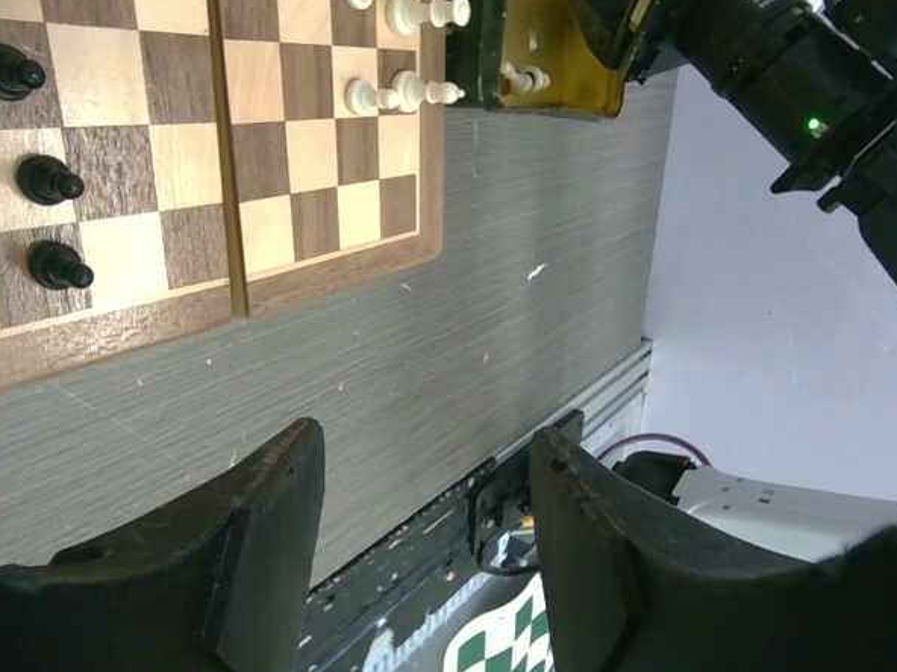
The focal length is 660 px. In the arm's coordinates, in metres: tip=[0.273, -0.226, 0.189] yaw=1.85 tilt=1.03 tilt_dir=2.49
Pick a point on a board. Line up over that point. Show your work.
Board: pixel (247, 152)
Spot straight below the gripper: (94, 320)
Offset right in the image ≈ 0.070 m
Offset up in the image ≈ 0.056 m
Image right, in the arm's axes = (cos(yaw), sin(yaw)) = (cos(1.85), sin(1.85)) = (-0.276, 0.961)
Image up, in the arm's axes = (-sin(yaw), cos(yaw)) = (-0.961, -0.276)
Move = offset right × image right + offset up × image up = 0.070 × (-0.276, 0.961) + 0.056 × (-0.961, -0.276) = (-0.073, 0.052) m
Target = tip + move = (0.273, -0.226) + (-0.073, 0.052) = (0.200, -0.174) m
Length of the move = √((-0.073)² + 0.052²) = 0.090 m
Lined up before the move (within 0.02 m)? 0.090 ≥ 0.02, so no
